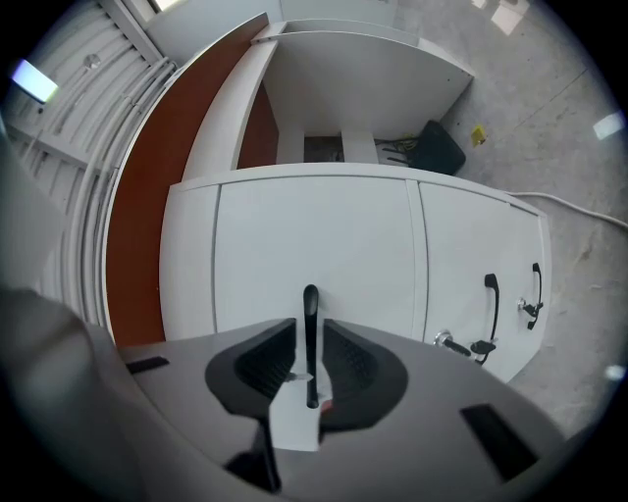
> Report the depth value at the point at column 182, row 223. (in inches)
4.8 inches.
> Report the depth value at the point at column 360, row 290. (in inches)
4.2 inches.
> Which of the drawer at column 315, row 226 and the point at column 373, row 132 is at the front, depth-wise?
The drawer at column 315, row 226.
